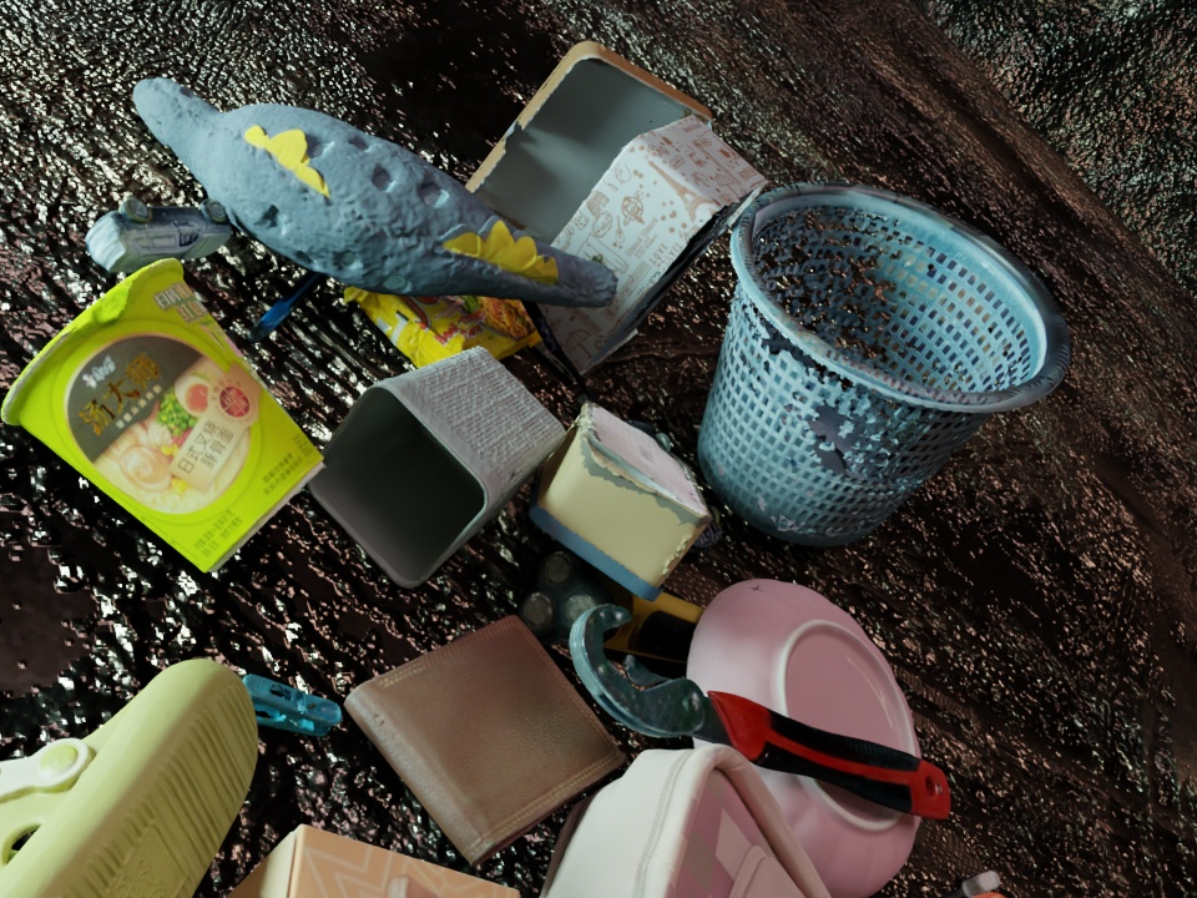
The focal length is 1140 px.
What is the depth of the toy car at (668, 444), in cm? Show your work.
Opposite edges: (649, 422), (711, 547)
True size ~ 9.7 cm
Size in the image = sqrt((711 - 649)**2 + (547 - 422)**2) = 140 px
Distance = focal length * true size / size in the image = 1140 * 9.7 / 140 = 79.0 cm
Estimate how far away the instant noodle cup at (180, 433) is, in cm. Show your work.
Opposite edges: (71, 322), (264, 523)
True size ~ 13.5 cm
Size in the image = sqrt((264 - 71)**2 + (523 - 322)**2) = 279 px
Distance = focal length * true size / size in the image = 1140 * 13.5 / 279 = 55.2 cm
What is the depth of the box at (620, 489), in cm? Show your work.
Opposite edges: (553, 454), (690, 549)
True size ~ 9.8 cm
Size in the image = sqrt((690 - 553)**2 + (549 - 454)**2) = 167 px
Distance = focal length * true size / size in the image = 1140 * 9.8 / 167 = 66.9 cm
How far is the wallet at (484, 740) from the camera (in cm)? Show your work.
Opposite edges: (423, 653), (546, 816)
True size ~ 10.3 cm
Size in the image = sqrt((546 - 423)**2 + (816 - 653)**2) = 204 px
Distance = focal length * true size / size in the image = 1140 * 10.3 / 204 = 57.6 cm
